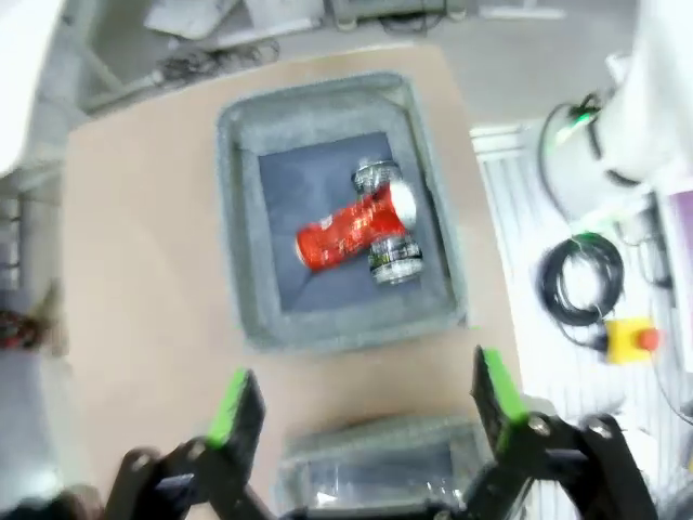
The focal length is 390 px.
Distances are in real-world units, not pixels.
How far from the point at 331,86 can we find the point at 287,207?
0.151 m

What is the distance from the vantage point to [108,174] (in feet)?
1.610

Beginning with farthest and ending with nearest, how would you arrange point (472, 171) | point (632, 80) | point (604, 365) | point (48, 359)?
point (48, 359), point (604, 365), point (472, 171), point (632, 80)

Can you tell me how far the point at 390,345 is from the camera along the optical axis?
434 mm

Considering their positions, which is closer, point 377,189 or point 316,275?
point 377,189

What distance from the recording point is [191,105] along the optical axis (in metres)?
0.499

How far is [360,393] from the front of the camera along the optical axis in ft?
1.400

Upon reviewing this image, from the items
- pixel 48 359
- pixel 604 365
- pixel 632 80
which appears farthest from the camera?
pixel 48 359

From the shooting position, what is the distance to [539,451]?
0.086 m

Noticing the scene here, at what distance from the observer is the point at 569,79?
4.275ft

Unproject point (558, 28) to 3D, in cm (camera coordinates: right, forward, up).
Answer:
(94.3, 134.9, 106.1)

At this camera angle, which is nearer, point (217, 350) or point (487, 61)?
point (217, 350)

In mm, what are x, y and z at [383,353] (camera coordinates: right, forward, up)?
(41, 433, -98)

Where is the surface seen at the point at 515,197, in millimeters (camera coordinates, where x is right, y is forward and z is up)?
(272, 589, 110)

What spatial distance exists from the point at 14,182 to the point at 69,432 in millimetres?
1272

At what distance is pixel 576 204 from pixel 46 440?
1.997 meters

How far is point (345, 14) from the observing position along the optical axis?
1.327m

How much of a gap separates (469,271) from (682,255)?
0.438m

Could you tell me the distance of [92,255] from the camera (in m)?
0.472

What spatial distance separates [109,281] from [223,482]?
1.561 ft

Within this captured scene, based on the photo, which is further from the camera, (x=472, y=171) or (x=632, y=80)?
(x=472, y=171)

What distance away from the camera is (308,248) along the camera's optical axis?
1.330ft
